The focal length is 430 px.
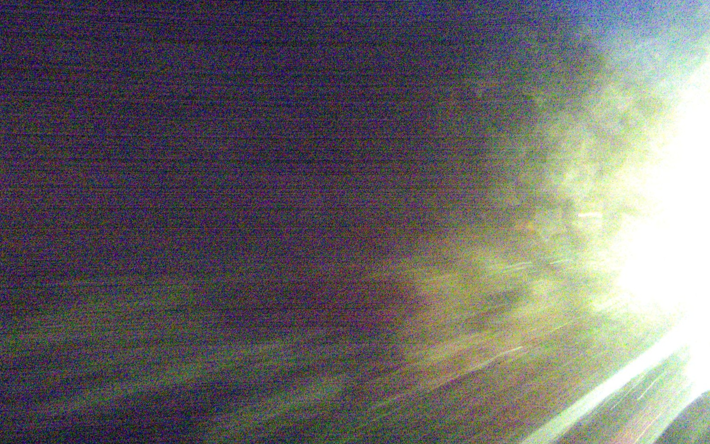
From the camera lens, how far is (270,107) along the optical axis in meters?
9.88

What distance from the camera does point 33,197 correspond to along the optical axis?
4.16 meters

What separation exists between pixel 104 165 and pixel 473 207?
20.4 ft

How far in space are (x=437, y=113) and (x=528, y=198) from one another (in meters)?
2.81

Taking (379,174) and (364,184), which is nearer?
(364,184)

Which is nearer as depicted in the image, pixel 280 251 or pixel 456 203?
pixel 280 251

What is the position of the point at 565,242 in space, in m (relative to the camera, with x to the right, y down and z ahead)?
(4.28, 0.39, 8.86)

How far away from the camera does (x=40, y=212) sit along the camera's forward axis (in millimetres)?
4125

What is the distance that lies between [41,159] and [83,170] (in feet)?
1.47

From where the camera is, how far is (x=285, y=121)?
9011 mm

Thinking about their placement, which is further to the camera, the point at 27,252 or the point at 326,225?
the point at 326,225

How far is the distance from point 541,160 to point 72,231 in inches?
493

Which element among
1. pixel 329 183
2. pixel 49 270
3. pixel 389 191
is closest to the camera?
pixel 49 270

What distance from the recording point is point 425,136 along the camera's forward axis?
878cm

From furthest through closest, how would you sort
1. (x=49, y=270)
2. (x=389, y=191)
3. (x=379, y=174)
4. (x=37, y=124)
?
1. (x=379, y=174)
2. (x=389, y=191)
3. (x=37, y=124)
4. (x=49, y=270)

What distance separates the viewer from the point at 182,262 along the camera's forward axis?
4.16 metres

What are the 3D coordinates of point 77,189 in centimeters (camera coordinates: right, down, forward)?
(-299, -34, 455)

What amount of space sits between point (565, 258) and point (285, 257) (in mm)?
5664

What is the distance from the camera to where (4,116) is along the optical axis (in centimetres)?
507

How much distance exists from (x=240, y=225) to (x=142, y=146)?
6.60ft

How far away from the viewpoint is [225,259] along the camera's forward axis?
418 cm

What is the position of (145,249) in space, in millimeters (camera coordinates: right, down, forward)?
(-2113, 268, 4289)

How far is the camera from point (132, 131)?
6514 millimetres
